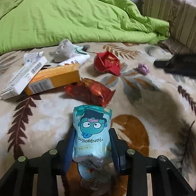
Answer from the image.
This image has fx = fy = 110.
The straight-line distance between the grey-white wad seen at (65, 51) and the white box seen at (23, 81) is 134 mm.
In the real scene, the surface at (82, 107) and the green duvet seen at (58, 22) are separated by 412 mm, point to point.
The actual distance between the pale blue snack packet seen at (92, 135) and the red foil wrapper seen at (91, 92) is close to 75 mm.
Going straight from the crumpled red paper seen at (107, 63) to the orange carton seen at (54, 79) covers 117 mm.
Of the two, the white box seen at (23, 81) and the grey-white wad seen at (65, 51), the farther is the grey-white wad.
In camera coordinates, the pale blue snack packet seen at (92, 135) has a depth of 99 mm.
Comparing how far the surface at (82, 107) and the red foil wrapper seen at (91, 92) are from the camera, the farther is the red foil wrapper seen at (91, 92).
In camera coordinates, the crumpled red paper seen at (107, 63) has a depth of 221 mm.
